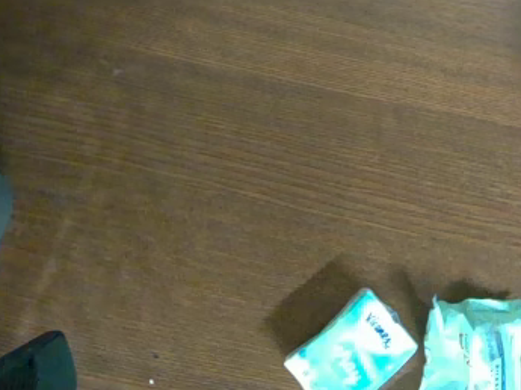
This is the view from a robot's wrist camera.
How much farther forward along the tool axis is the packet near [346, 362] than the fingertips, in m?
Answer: 0.162 m
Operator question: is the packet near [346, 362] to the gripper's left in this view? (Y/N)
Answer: N
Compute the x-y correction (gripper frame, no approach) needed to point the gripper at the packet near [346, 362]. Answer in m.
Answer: right: 0.018 m / down: 0.170 m
